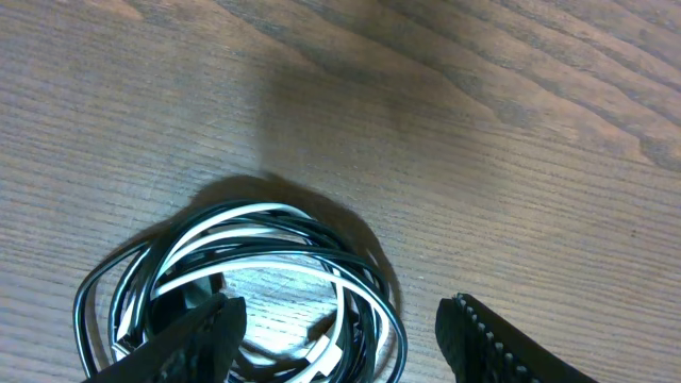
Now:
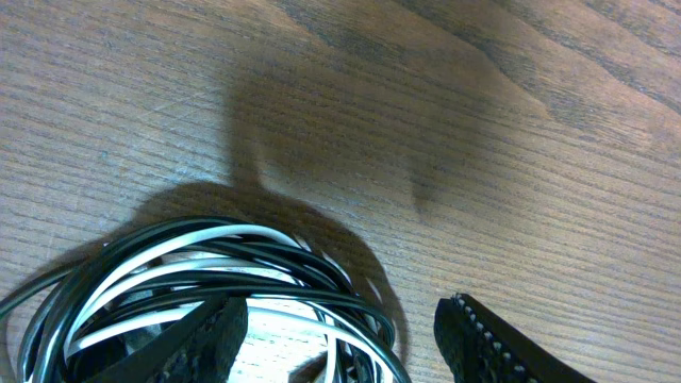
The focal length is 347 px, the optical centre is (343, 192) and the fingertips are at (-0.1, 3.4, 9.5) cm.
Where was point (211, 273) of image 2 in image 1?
[246, 239]
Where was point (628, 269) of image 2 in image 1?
[573, 237]
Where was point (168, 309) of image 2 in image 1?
[218, 263]
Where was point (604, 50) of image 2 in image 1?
[533, 69]
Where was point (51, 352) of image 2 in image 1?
[143, 298]
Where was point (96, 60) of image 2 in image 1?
[168, 90]
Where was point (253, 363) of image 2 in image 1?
[279, 319]
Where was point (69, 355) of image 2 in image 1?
[152, 298]
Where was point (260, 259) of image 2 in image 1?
[285, 229]
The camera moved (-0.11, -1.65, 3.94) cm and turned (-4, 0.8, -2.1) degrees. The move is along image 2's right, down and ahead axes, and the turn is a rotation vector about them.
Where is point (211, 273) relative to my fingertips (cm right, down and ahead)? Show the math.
Match in image 1: (246, 239)
Lens distortion: small
Corrected for the turn = (246, 239) rotated by (4, -0.8, 2.1) degrees = (240, 211)
Parallax in y = 211 - 273 = -62 px
Pixels from centre = 211 - 192 = 19 px
Depth = (focal length * move down - pixels from centre * move ahead) / parallax = (347 * (-1.65) - 19 * 3.94) / (-62) = (-572.55 - 74.86) / (-62) = -647.41 / (-62) = 10.4 cm
Right of the camera = (x - centre x) * depth / focal length = (211 - 343) * 10.4 / 347 = -4.0 cm
Down from the camera = (y - centre y) * depth / focal length = (273 - 192) * 10.4 / 347 = 2.4 cm
Offset = (right, down, depth) - fingertips = (-4.0, 2.4, 10.4) - (-0.1, 3.4, 9.5) = (-3.9, -1.0, 0.9) cm
Between the fingers? maybe
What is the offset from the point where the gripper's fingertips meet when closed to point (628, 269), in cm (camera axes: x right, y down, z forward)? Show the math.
Match in image 1: (573, 237)
Lens distortion: small
Corrected for the turn = (573, 237) rotated by (4, -0.8, 2.1) degrees = (563, 220)
Parallax in x = 563 - 628 = -65 px
Pixels from centre = 563 - 343 = 220 px
Depth = (focal length * move right - pixels from centre * move ahead) / parallax = (347 * (-0.11) - 220 * 3.94) / (-65) = (-38.17 - 866.8) / (-65) = -904.97 / (-65) = 13.9 cm
Right of the camera: about 11.6 cm
Down from the camera: about 3.2 cm
Offset = (right, down, depth) - fingertips = (11.6, 3.2, 13.9) - (-0.1, 3.4, 9.5) = (11.7, -0.2, 4.4) cm
Between the fingers? no
